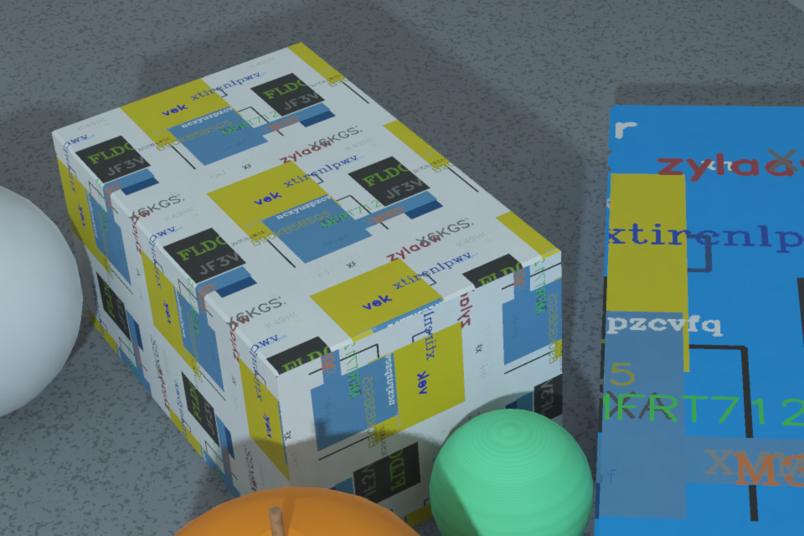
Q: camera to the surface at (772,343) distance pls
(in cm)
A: 47.8
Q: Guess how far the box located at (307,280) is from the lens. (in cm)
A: 43.7
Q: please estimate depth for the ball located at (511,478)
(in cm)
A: 42.4
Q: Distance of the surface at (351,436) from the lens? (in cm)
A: 43.3
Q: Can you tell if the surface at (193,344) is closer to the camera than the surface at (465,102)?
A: Yep
